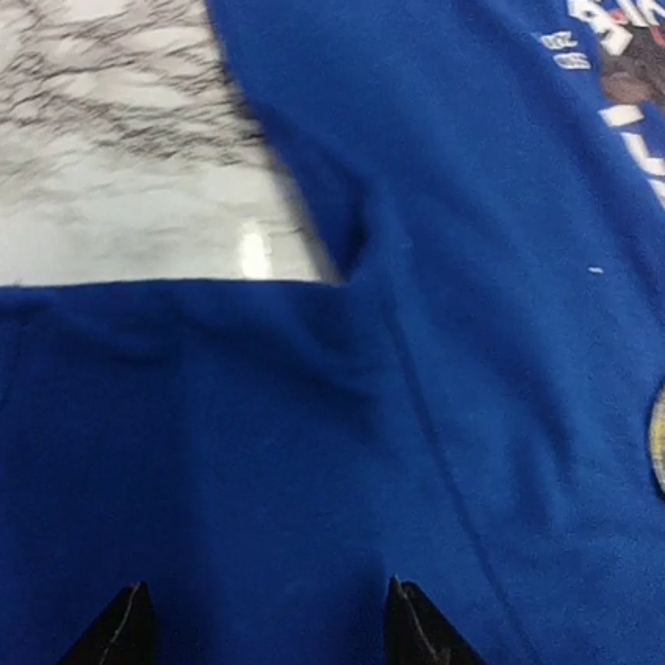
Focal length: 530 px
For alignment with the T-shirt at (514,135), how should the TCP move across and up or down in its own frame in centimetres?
7.1 centimetres right, then 8.4 centimetres up

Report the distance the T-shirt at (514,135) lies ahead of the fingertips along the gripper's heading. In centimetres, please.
Roughly 8.5 centimetres

